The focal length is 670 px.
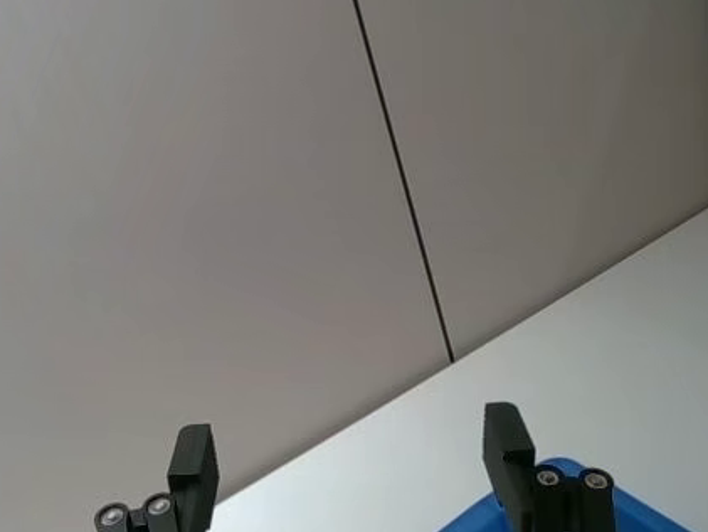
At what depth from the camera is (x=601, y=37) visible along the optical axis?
62.8cm

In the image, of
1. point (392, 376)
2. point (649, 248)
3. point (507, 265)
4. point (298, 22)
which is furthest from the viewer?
point (649, 248)

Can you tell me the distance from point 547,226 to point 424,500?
0.299 meters

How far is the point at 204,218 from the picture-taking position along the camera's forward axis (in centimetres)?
47.5

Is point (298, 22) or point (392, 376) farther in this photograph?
point (392, 376)

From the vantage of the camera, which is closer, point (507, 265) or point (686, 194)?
point (507, 265)

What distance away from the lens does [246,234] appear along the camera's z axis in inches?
19.45

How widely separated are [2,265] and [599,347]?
0.466 m

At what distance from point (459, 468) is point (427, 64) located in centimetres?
31.5

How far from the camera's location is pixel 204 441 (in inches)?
6.82

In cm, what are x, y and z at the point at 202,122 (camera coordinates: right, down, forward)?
(-10.7, -10.2, 46.0)

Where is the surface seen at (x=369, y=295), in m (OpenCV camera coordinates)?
(0.012, 0.024, 0.560)

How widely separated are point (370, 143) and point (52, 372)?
0.948ft

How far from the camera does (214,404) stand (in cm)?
50.8

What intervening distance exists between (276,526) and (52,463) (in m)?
0.161

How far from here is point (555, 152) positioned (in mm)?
631

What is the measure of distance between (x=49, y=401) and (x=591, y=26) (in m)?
0.561

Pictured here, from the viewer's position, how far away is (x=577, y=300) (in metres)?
0.649

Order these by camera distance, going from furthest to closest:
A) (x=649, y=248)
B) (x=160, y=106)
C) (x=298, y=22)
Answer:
1. (x=649, y=248)
2. (x=298, y=22)
3. (x=160, y=106)

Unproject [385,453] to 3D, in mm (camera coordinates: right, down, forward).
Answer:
(24, 143, 522)

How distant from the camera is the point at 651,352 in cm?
55.0

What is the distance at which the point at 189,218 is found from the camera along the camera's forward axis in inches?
18.49

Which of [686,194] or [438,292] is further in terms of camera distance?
[686,194]
